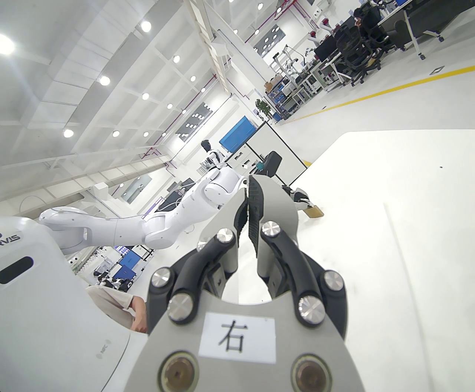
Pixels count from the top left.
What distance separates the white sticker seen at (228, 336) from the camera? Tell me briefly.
The white sticker seen at (228, 336) lies at roughly 51 millimetres from the camera.
